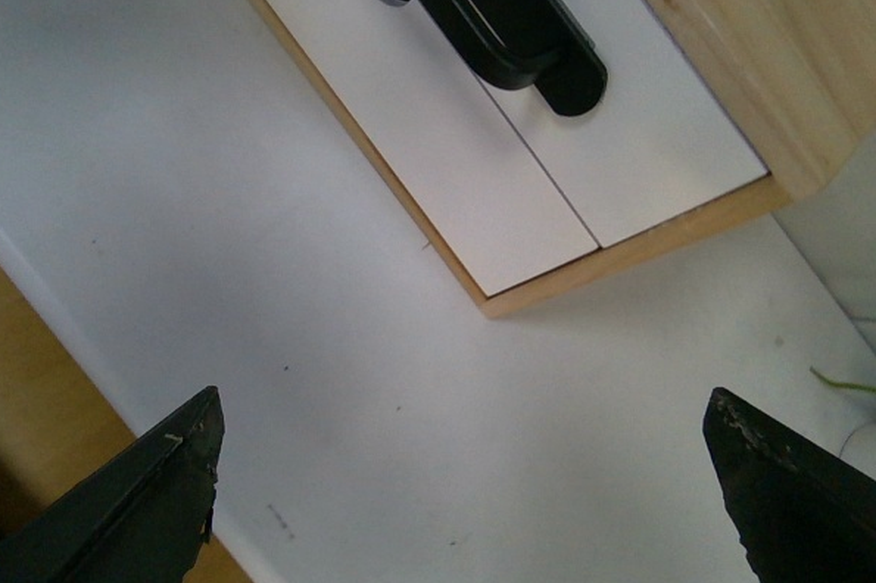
> is it lined up with the drawer located at (657, 133) within 4.1 cm or not
Nope.
> How far forward must the end effector still travel before its fingertips draw even with the drawer located at (657, 133) in cm? No need to be exact.
13 cm.
